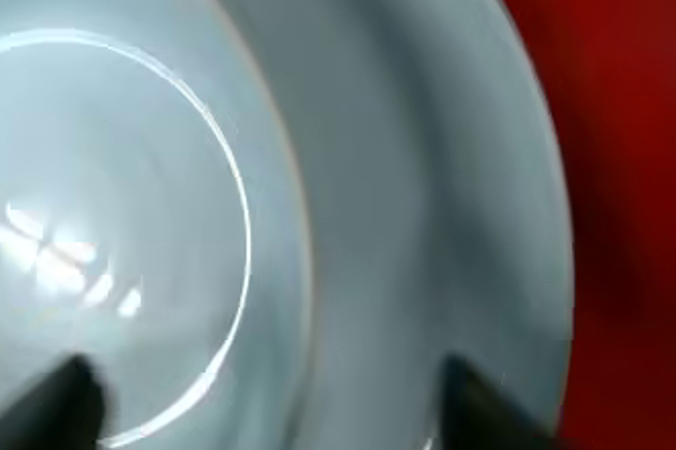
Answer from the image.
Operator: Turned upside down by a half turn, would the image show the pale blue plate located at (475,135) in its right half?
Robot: no
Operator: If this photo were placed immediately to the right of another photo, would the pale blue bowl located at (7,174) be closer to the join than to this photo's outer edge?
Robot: yes
